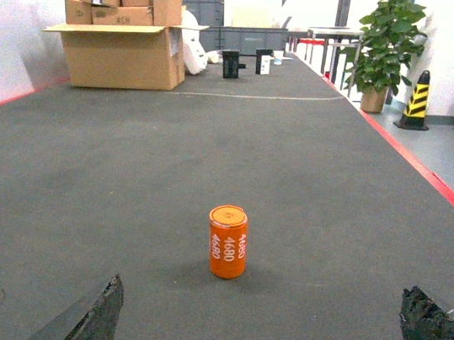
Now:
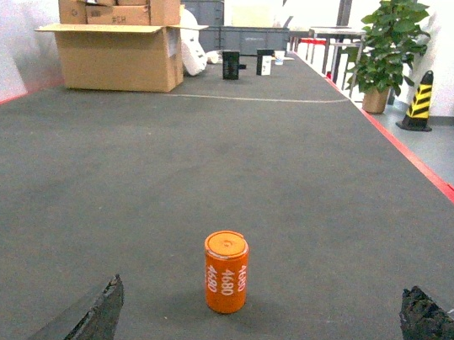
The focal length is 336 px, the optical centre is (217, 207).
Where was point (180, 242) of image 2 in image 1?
[186, 222]
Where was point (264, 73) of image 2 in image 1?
[263, 72]
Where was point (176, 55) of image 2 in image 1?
[178, 54]
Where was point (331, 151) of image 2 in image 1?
[326, 144]
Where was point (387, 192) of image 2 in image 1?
[376, 180]
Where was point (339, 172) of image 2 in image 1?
[333, 162]
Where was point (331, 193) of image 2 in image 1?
[324, 181]
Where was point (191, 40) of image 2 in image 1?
[192, 40]
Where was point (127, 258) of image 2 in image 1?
[138, 235]
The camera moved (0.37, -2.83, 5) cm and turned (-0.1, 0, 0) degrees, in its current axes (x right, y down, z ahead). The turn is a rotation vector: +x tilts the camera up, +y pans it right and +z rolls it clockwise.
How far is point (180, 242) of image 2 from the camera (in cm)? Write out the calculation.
Same point in image 1: (186, 222)
Lens distortion: small
With the camera's turn undone = (186, 222) rotated by (0.1, 0, 0) degrees = (186, 221)
Disparity in y = 221 − 242 = -21 px
Pixels from centre = 221 − 207 = 14 px
Depth = (focal length × move down − pixels from centre × move ahead) ÷ disparity = (336 × (-2.83) − 14 × 5) ÷ (-21) = (-950.88 − 70) ÷ (-21) = -1020.88 ÷ (-21) = 48.6 cm
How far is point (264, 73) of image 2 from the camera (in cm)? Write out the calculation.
Same point in image 1: (263, 72)
Lens distortion: small
With the camera's turn undone = (263, 72) rotated by (0.1, 0, 0) degrees = (263, 71)
Disparity in y = 71 − 73 = -2 px, too small to triangulate
Estimated depth ≈ 187.5 cm
